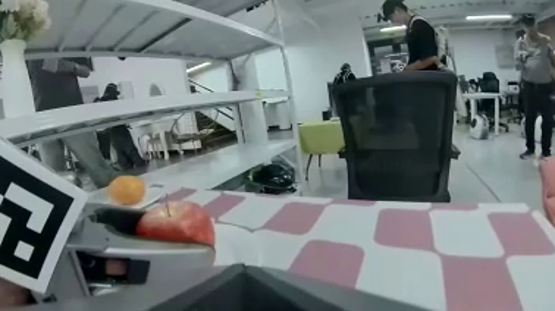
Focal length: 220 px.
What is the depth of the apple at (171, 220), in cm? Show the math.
Physical size ≈ 6.8 cm
Endpoints: (142, 218), (214, 225)
Apparent size = √((214 − 142)² + (225 − 218)²) = 72 px
Depth = focal length × physical size ÷ apparent size = 220 × 6.8 ÷ 72 = 20.8 cm
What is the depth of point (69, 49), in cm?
89.1
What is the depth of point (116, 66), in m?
4.41
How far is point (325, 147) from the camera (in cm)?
221.1
